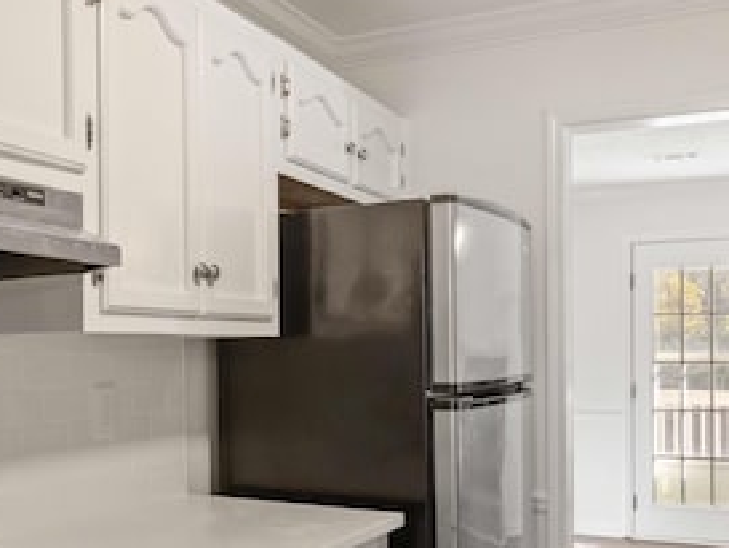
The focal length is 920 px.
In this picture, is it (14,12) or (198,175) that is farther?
(198,175)

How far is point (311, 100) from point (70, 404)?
3.65ft

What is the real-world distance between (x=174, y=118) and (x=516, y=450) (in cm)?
143

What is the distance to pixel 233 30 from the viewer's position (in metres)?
2.35

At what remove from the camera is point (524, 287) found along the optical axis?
9.73 ft

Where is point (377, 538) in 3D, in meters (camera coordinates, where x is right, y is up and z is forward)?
(0.03, -0.65, 2.21)

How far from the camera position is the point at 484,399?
2535mm

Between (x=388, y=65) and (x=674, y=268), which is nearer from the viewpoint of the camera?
(x=388, y=65)

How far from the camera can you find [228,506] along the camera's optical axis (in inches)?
94.5

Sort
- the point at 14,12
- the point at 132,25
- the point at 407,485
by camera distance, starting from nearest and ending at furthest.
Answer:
the point at 14,12
the point at 132,25
the point at 407,485

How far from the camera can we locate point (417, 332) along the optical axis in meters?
2.38

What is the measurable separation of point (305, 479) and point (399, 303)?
556 millimetres

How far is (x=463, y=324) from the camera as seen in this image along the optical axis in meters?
2.44

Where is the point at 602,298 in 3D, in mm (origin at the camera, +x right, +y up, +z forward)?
(1675, -189, 6707)

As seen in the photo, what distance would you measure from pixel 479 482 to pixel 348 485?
0.35 m

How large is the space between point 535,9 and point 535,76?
8.4 inches

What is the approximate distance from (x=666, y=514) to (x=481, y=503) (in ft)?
14.4

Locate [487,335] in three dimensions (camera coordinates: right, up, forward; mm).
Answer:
(337, -176, 2592)

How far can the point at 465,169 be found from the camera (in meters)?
3.37

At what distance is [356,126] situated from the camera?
9.85 feet

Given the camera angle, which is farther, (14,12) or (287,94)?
(287,94)

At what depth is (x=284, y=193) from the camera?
2.86m

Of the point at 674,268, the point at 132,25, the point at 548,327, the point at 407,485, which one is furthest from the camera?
the point at 674,268
